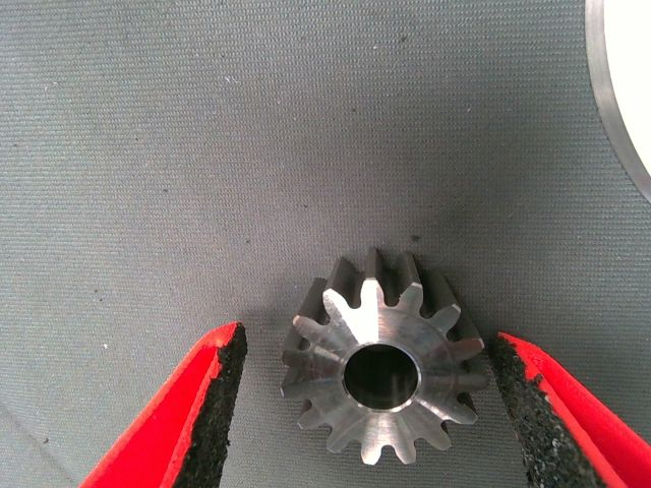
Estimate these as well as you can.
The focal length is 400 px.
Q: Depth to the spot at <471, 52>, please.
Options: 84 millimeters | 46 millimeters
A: 84 millimeters
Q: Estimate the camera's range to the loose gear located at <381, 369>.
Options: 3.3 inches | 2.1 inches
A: 3.3 inches
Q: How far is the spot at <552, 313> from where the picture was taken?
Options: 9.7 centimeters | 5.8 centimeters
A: 9.7 centimeters
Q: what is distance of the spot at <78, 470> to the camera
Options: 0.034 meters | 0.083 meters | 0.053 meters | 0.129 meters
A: 0.129 meters
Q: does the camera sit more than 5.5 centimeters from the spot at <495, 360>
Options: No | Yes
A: Yes
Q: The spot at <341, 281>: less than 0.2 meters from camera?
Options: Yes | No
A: Yes
